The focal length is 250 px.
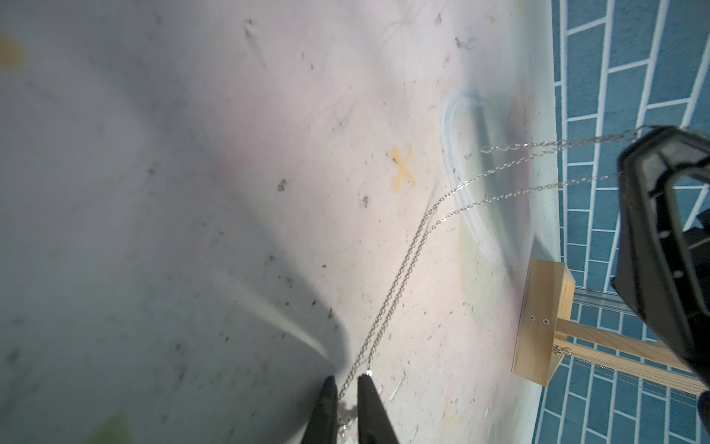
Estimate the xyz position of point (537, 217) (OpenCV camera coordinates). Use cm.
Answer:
(26.7, -2.7, 34.9)

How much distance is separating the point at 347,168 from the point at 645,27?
415 mm

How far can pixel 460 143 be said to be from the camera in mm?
154

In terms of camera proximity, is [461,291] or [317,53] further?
[461,291]

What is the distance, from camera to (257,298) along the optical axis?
7.2 cm

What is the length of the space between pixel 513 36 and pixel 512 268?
20.9cm

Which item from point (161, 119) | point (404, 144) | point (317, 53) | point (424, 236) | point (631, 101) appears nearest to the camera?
point (161, 119)

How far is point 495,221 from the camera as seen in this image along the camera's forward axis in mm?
219

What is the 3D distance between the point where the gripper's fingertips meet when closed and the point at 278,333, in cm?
3.6

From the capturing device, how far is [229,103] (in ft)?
0.202

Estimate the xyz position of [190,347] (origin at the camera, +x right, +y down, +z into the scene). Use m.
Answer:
(-0.038, 0.025, 0.061)

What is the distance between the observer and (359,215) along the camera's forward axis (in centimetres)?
9.8

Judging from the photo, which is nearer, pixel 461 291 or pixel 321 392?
pixel 321 392

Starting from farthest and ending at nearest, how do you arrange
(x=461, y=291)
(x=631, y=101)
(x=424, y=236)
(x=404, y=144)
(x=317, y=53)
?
(x=631, y=101) → (x=461, y=291) → (x=424, y=236) → (x=404, y=144) → (x=317, y=53)

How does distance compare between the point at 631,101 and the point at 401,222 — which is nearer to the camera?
the point at 401,222

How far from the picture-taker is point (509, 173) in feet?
0.760

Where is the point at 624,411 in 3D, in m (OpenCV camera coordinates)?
(0.650, 0.378, 0.579)

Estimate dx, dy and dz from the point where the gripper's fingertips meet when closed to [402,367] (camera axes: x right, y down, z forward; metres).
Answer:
(0.030, 0.015, 0.039)

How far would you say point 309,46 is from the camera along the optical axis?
0.075m

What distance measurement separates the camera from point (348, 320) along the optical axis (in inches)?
3.90

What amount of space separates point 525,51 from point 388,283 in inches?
9.91

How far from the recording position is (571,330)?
0.307m

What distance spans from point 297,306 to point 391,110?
0.083 m

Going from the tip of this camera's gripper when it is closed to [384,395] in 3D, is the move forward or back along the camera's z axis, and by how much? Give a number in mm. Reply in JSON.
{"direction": "forward", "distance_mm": 29}

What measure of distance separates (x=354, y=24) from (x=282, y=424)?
0.128 m

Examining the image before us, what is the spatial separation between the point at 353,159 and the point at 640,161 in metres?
0.095

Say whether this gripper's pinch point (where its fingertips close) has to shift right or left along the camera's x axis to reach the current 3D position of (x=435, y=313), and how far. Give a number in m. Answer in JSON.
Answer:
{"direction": "right", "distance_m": 0.055}
